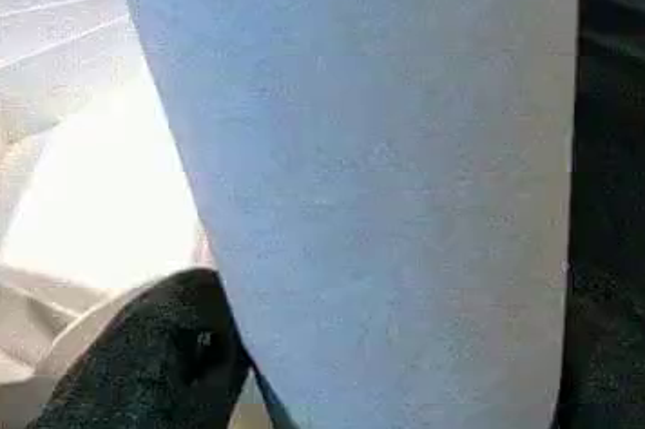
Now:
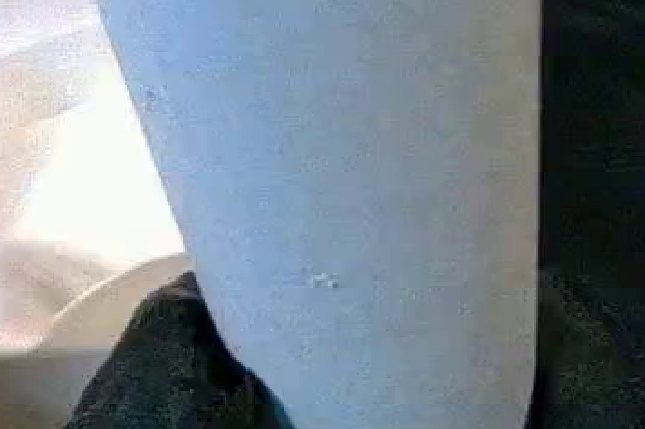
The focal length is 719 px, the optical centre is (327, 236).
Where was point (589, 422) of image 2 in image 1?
on the gripper
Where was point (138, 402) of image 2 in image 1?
on the gripper
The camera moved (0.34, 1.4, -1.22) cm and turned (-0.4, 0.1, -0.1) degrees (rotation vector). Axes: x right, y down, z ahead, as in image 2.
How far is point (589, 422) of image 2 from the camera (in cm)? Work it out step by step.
Same point in image 1: it moves with the camera, so can't triangulate
Depth: about 8.4 cm
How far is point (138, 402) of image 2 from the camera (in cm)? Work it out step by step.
Same point in image 1: it moves with the camera, so can't triangulate
Depth: about 7.9 cm
